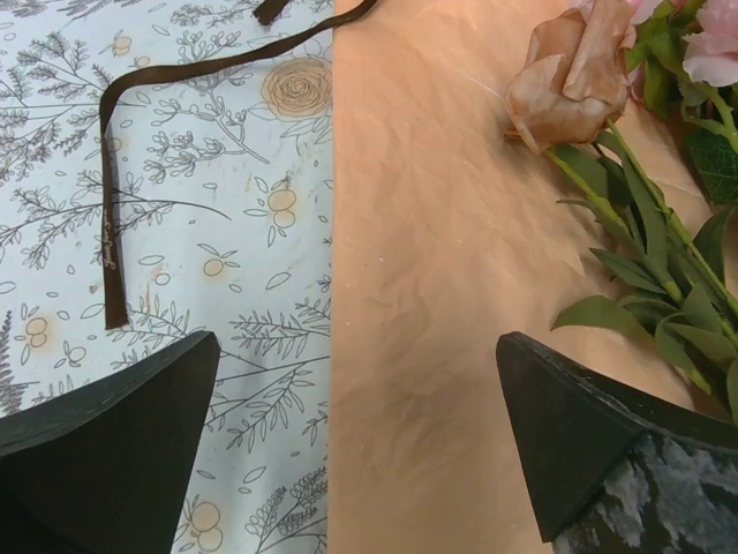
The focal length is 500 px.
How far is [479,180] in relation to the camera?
212 millimetres

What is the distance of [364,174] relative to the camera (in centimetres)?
20.3

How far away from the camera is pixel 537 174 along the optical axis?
0.708 feet

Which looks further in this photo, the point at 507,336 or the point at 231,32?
the point at 231,32

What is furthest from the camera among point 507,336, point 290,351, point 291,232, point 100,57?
point 100,57

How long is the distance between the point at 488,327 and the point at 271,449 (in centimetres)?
9.1

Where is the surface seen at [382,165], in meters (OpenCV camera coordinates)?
(0.005, -0.046, 0.206)

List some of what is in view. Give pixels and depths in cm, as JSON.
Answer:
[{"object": "ribbon", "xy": [107, 231], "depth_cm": 22.1}]

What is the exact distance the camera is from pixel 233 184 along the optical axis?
228 millimetres

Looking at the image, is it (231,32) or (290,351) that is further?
(231,32)

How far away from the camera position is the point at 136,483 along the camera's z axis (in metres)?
0.10

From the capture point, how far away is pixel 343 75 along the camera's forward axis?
22.2 cm

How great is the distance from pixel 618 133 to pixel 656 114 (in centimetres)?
3.8

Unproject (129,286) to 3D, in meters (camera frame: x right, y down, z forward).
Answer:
(-0.102, 0.004, 0.210)

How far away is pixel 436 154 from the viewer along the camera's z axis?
21.3cm

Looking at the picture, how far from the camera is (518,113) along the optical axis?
0.18m

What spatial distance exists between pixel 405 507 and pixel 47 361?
153 mm

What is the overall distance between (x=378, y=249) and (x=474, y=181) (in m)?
0.05
